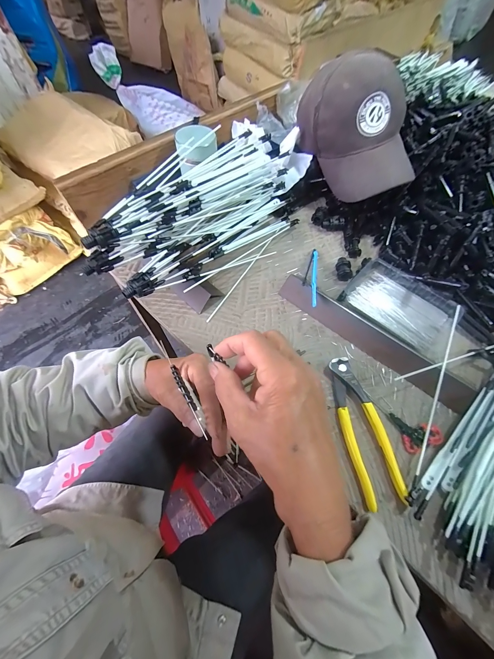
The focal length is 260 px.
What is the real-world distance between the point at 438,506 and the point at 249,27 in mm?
2609

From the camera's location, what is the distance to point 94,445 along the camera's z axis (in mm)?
713

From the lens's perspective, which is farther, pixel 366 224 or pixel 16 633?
pixel 366 224

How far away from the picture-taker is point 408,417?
328 millimetres

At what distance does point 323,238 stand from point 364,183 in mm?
103

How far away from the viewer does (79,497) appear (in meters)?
0.438

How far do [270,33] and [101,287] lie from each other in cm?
189.9

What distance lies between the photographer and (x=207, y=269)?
1.238ft

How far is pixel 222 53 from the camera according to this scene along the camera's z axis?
78.39 inches

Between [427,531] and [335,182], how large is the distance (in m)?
0.513

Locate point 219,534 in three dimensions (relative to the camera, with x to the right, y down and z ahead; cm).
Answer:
(-4.7, 34.8, 45.0)

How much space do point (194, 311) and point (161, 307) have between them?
0.050 m

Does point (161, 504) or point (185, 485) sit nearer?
point (161, 504)

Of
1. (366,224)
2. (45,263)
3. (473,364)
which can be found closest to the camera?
(473,364)

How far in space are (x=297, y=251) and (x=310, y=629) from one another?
1.446ft

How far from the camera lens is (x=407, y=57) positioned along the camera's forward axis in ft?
2.808

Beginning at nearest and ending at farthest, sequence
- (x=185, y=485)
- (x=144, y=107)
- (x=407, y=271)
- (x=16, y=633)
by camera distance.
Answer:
(x=16, y=633), (x=407, y=271), (x=185, y=485), (x=144, y=107)

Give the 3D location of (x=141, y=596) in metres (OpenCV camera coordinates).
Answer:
(-0.124, 0.315, 0.312)

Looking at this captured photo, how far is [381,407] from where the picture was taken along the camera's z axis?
0.330 metres

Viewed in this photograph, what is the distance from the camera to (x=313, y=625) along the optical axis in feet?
0.472

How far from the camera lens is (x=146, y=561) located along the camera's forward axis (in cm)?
33.9

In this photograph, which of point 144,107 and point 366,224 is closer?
point 366,224

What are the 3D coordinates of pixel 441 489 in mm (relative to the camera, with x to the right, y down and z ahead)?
(209, 172, 285)
